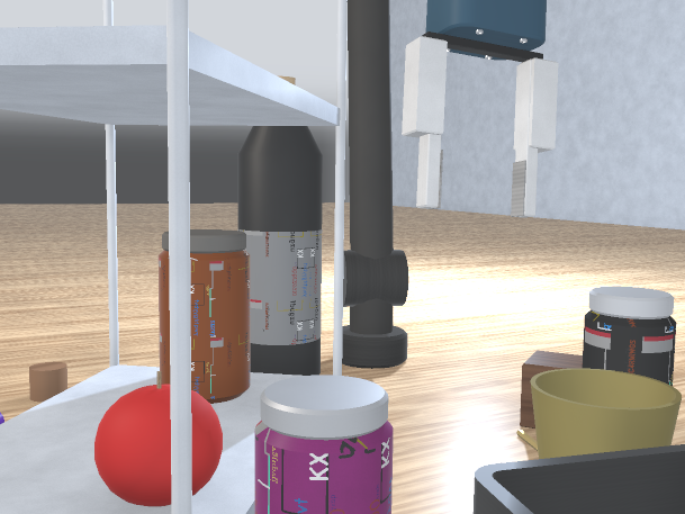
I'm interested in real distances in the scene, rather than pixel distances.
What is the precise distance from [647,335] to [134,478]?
13.74 inches

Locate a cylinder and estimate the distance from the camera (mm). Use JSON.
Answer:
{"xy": [47, 380], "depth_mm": 685}

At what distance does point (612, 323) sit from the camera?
0.519m

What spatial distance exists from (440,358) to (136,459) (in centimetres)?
51.0

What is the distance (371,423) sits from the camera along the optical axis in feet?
1.206

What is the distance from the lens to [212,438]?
43.2 cm

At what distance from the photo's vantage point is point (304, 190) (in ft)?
2.428

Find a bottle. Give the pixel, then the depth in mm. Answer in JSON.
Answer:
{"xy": [282, 246], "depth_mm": 737}

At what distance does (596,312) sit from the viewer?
1.750ft

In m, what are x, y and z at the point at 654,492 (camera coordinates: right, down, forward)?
(0.152, 0.115, 0.358)

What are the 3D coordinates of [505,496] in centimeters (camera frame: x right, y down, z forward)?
(6.8, 10.0, 30.7)

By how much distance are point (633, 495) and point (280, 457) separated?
0.173 m

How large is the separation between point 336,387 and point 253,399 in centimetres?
26.6

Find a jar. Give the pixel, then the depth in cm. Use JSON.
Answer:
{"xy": [212, 313], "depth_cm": 62.0}

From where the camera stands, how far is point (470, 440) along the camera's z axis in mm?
598

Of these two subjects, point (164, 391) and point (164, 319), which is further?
point (164, 319)

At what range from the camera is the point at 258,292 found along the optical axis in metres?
0.746

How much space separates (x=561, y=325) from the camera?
106.4 cm
